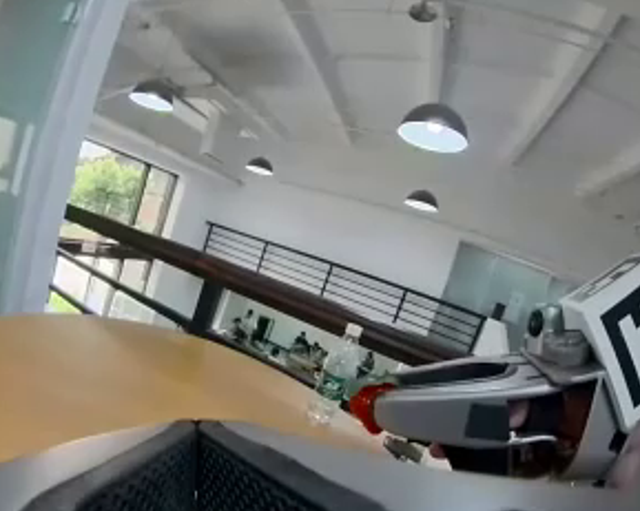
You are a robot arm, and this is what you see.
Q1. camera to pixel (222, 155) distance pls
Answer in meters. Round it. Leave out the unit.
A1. 4.3

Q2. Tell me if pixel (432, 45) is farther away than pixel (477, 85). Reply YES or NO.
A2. NO.

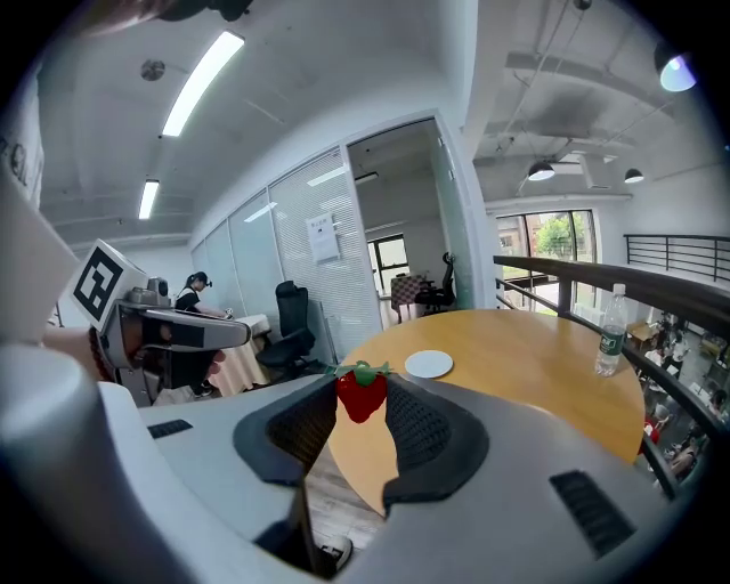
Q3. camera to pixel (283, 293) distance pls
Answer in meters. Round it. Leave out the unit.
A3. 1.8

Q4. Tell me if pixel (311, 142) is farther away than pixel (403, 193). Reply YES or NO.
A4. NO.

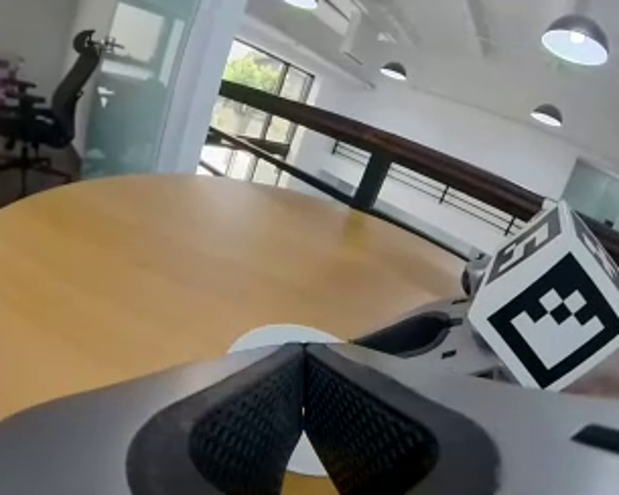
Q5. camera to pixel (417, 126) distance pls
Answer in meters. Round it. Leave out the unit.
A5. 5.8

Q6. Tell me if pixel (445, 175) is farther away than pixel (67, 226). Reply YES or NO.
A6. YES.

